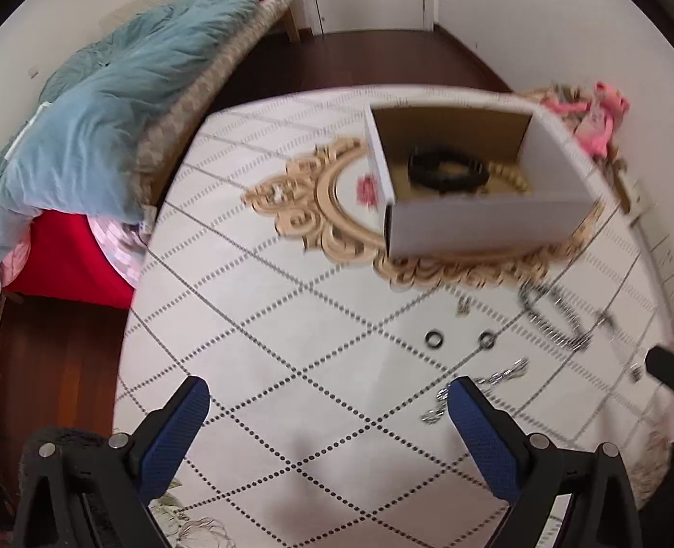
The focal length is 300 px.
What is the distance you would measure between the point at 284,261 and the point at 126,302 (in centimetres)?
47.8

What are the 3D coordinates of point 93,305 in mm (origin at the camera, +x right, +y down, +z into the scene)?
(-878, 97, 793)

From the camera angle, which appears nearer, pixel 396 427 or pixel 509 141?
pixel 396 427

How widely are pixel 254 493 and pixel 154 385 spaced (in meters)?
0.125

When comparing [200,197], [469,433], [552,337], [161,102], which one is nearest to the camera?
[469,433]

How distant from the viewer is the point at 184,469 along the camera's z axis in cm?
17.0

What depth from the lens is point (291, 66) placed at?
4.638ft

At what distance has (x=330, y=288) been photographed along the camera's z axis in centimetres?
23.0

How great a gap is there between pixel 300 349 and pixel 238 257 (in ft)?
0.338

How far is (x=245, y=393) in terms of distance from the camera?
0.647ft

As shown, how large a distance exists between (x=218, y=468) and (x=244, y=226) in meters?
0.214

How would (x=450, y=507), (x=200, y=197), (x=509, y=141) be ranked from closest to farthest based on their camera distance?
(x=450, y=507), (x=509, y=141), (x=200, y=197)

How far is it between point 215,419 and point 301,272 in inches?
5.38

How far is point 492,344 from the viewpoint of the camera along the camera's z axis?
0.193 meters

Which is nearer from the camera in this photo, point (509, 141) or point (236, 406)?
point (236, 406)

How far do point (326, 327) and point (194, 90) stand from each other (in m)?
0.619

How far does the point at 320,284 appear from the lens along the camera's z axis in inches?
9.14

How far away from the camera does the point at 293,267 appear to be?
24.2 cm

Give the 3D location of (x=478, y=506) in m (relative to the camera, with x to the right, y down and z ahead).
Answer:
(0.101, 0.158, 0.139)

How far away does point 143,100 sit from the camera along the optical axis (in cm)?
35.2

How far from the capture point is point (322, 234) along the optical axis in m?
0.255

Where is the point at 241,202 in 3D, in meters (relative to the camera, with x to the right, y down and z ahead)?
(-0.098, -0.074, 0.287)

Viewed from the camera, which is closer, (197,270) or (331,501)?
(331,501)
